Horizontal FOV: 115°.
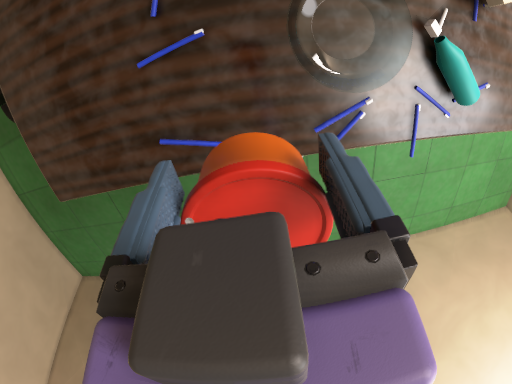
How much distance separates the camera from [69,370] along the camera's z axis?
1289mm

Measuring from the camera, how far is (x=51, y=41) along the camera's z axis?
0.33 metres

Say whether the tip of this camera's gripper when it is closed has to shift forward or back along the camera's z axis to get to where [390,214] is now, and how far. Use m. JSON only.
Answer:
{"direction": "back", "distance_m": 0.069}

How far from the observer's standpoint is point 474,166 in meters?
1.45

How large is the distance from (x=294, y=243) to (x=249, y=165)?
67 millimetres

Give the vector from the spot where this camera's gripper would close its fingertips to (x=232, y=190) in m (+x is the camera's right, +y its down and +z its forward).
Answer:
(-0.007, 0.016, -0.020)

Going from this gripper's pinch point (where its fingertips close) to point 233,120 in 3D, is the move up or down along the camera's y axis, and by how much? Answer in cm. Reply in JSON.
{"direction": "up", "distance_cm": 11.9}

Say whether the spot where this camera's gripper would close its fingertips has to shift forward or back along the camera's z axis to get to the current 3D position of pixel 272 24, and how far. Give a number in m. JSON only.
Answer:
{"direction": "forward", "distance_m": 0.206}

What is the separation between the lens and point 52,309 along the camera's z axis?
5.112 feet

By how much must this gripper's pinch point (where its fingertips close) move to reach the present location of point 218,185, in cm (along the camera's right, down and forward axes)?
(-1.4, 1.3, -2.5)

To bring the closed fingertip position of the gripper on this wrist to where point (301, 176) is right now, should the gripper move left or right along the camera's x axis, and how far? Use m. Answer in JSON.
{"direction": "right", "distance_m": 0.030}

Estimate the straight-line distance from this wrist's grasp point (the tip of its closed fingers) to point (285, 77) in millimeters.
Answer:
330

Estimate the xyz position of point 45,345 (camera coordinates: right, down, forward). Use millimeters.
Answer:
(-1743, 1271, 1330)

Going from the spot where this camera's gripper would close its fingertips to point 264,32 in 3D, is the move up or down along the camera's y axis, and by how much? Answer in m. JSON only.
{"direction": "up", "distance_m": 0.251}

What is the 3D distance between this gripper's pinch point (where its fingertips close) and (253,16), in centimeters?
33.6

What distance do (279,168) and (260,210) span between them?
3.0cm

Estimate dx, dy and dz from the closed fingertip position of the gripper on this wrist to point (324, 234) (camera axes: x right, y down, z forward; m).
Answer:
(0.050, 0.044, 0.003)

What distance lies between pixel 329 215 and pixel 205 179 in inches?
2.98

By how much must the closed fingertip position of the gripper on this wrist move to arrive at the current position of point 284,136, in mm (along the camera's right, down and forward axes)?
(62, -93, 339)

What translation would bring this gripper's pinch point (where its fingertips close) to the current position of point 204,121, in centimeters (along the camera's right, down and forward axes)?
(-9.2, -11.8, 31.2)
